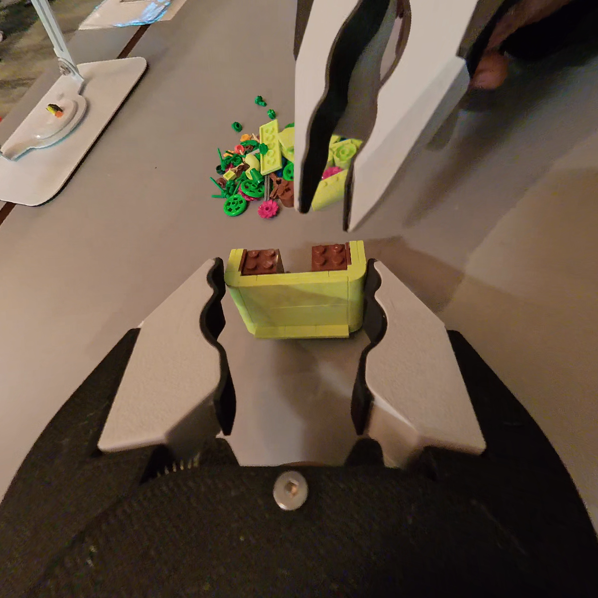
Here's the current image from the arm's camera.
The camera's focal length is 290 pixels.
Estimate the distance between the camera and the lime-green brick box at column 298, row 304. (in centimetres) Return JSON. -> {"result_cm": 13.6}
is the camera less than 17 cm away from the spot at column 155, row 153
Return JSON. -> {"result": false}
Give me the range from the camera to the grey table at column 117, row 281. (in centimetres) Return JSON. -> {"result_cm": 22.5}
